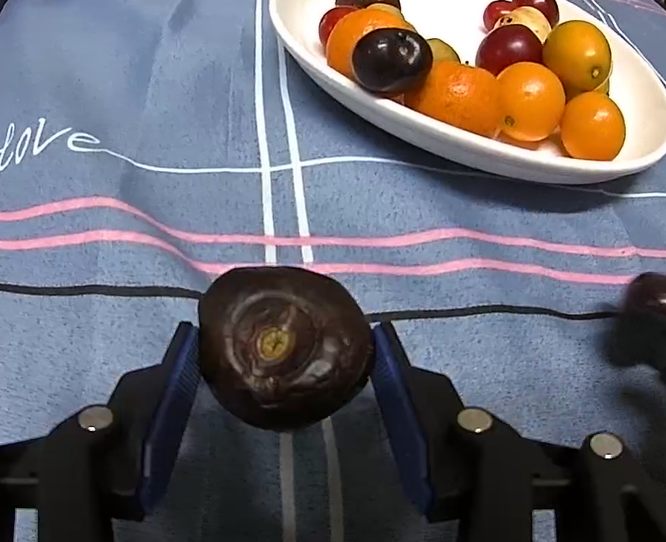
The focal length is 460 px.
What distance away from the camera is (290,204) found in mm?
179

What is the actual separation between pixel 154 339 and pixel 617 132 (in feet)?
0.706

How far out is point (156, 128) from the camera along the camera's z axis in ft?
0.642

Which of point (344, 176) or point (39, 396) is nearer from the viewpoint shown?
point (39, 396)

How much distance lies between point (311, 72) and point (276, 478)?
16.0 centimetres

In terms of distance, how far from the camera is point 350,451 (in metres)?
0.128

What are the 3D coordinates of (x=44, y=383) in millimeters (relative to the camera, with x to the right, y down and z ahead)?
(-90, 39, 123)

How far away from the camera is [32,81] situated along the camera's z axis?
8.12 inches

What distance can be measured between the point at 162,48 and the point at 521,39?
20.0 centimetres

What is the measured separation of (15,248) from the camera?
0.147 m

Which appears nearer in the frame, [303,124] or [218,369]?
[218,369]

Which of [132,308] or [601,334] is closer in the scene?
[132,308]

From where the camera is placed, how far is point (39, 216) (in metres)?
0.152

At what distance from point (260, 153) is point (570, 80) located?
152 mm

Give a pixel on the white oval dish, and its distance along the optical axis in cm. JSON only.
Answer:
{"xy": [649, 160], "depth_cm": 16.9}

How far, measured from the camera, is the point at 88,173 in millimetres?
159

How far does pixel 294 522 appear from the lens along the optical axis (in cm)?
11.5

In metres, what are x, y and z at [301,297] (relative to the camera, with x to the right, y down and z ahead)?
(-0.008, 0.007, 0.117)

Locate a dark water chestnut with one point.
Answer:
(286, 346)
